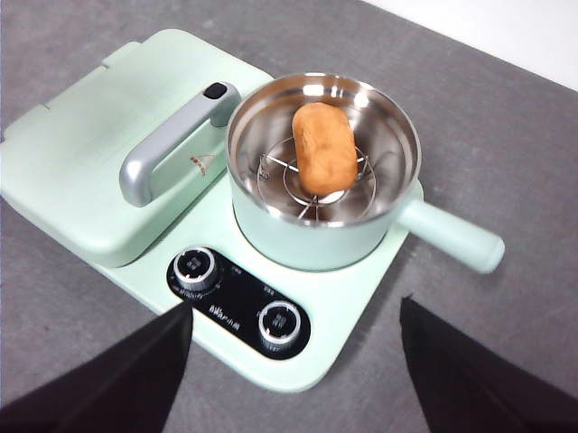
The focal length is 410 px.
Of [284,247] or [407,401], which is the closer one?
[284,247]

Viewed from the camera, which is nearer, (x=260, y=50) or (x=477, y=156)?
(x=477, y=156)

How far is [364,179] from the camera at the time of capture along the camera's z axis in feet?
1.228

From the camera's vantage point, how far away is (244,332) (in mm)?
325

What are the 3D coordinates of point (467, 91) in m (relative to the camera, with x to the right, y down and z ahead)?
(0.239, -0.173, 0.572)

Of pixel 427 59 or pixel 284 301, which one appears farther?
pixel 427 59

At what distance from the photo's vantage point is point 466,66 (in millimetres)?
600

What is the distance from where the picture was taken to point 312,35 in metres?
0.618

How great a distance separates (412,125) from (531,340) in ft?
0.799

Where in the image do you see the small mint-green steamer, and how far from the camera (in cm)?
(321, 170), 32.2 cm

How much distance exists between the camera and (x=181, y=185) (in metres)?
0.359

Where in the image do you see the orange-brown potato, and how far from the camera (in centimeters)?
(323,147), 32.7 centimeters

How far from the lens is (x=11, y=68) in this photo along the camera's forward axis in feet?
1.774

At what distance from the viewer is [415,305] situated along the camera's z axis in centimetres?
11.6

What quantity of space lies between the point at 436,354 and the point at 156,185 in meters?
0.297

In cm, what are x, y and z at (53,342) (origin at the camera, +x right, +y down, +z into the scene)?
(-21.7, 11.4, 36.6)

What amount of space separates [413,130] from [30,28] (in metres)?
0.578

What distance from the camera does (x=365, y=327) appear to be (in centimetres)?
39.2

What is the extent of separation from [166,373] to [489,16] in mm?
664
